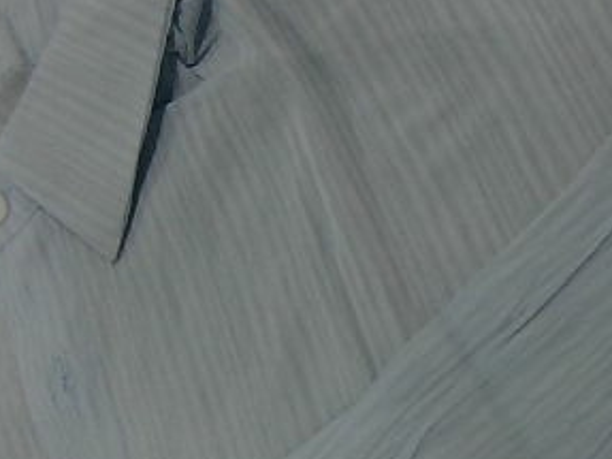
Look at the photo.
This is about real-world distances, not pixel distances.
<question>distance from pixel x=111, y=220 to pixel x=299, y=272?</question>
<answer>0.071 m</answer>
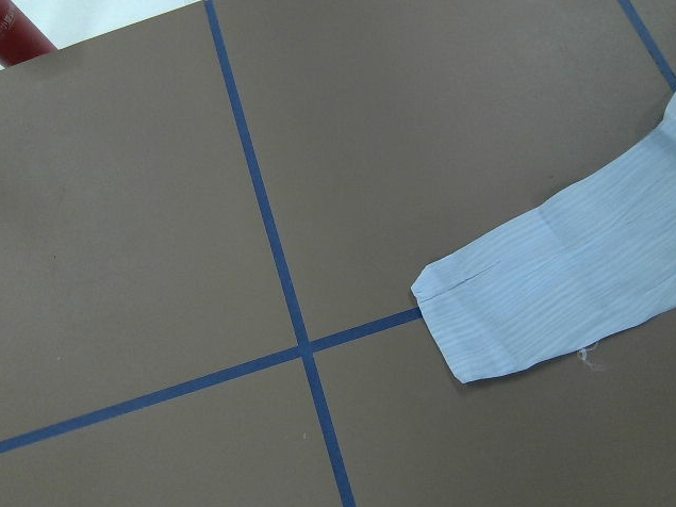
<question>distance from pixel x=6, y=68 to pixel x=165, y=276?</question>
<answer>0.323 m</answer>
